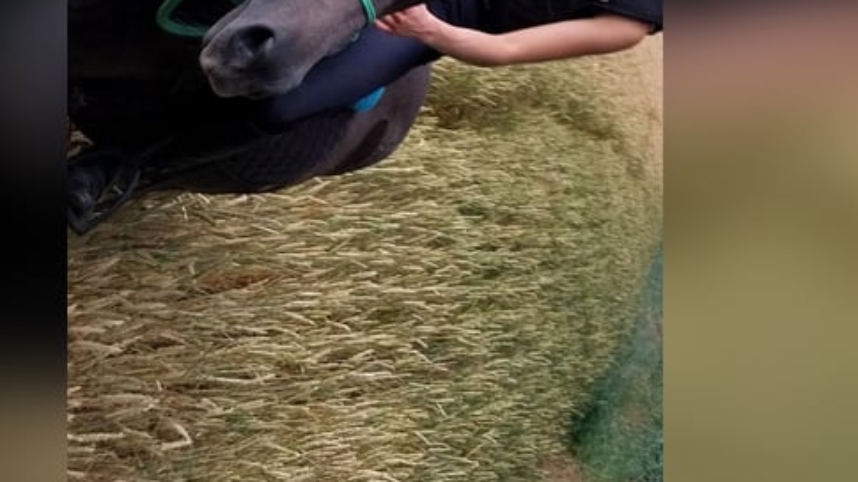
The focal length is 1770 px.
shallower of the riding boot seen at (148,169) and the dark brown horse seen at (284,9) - The dark brown horse.
